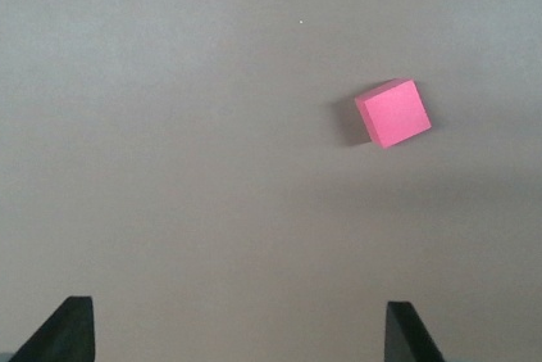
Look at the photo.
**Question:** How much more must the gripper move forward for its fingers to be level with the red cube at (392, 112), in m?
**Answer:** 0.399 m.

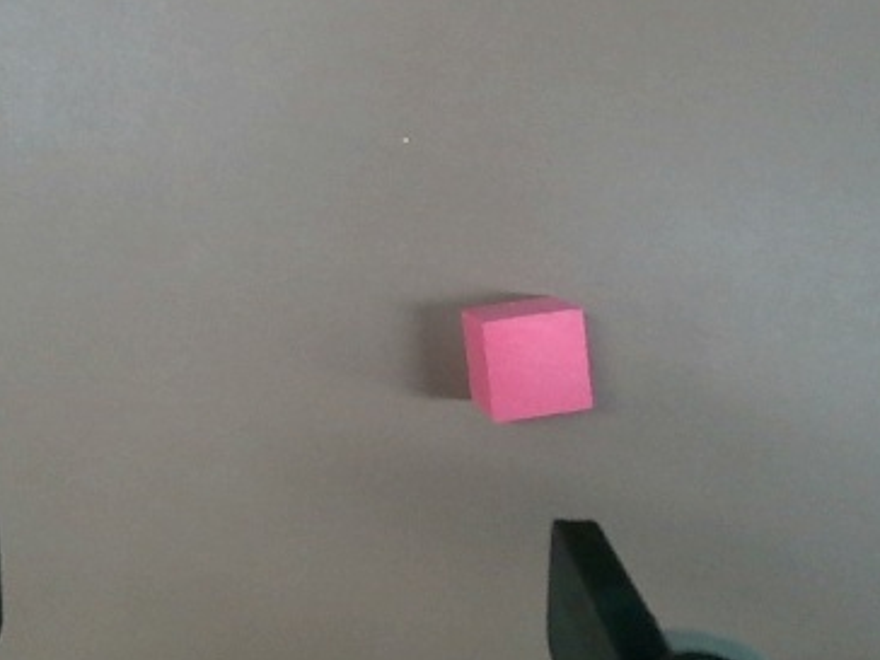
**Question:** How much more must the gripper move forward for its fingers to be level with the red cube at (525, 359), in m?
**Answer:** 0.373 m.

